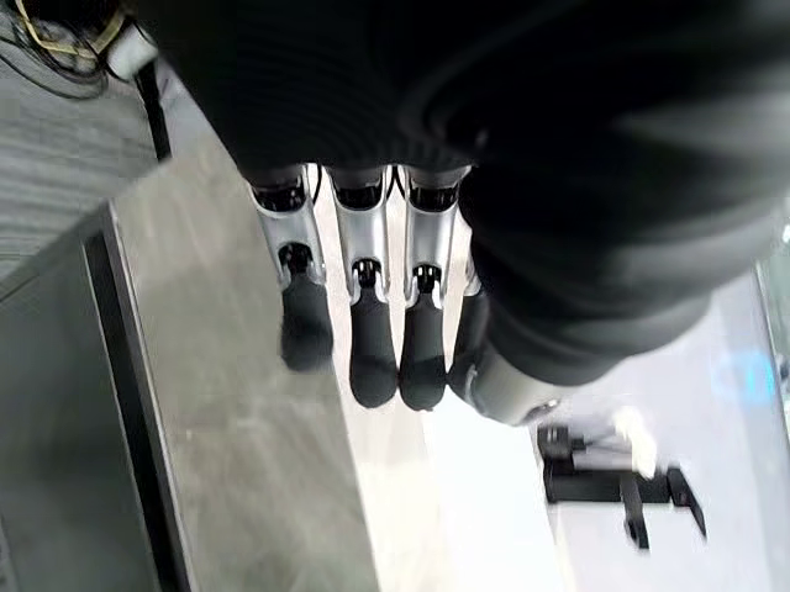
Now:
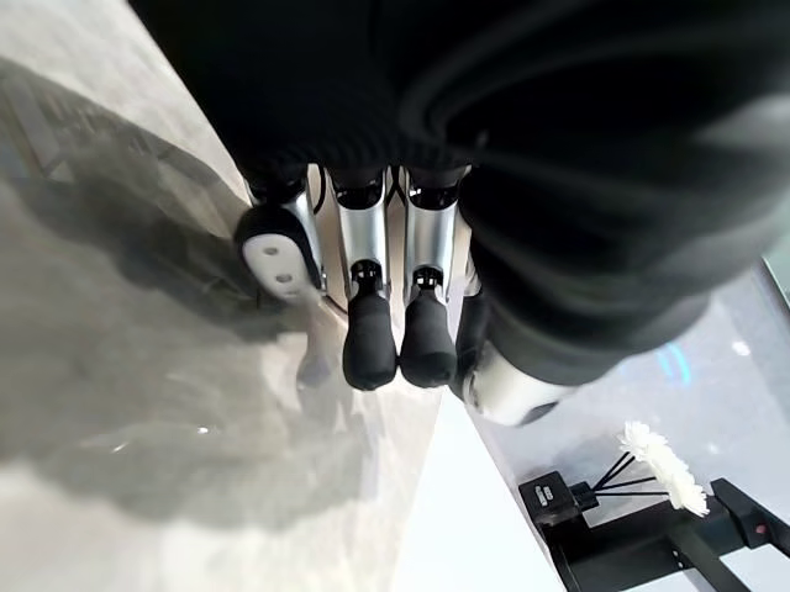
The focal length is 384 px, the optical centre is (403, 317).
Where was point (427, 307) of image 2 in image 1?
moved
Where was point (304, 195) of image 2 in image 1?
on the gripper
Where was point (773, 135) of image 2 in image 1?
on the gripper
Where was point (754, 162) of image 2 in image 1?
on the gripper
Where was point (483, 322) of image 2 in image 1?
on the gripper
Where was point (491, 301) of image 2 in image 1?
on the gripper
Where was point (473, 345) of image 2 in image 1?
on the gripper
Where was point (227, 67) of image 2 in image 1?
on the gripper
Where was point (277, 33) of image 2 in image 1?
on the gripper
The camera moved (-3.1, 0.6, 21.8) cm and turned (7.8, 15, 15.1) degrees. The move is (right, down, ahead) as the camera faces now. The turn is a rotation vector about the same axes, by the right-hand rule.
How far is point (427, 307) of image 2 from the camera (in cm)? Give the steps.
Match in image 1: it moved, so can't triangulate
Depth by eye ≈ 14.0 cm
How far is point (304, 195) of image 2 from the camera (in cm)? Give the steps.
Match in image 1: it moves with the camera, so can't triangulate
Depth by eye ≈ 11.4 cm
